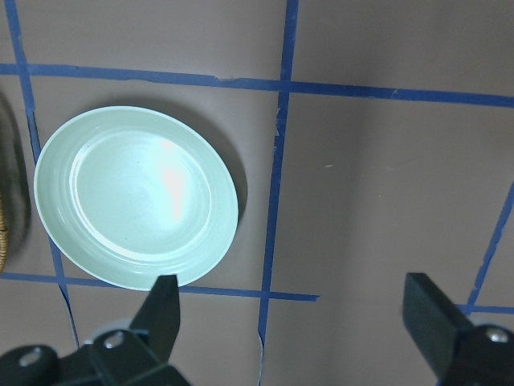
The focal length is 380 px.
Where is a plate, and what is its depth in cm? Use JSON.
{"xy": [136, 199], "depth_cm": 38.2}
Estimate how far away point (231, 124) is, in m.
0.35
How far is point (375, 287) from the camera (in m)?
0.43
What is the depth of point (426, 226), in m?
0.39
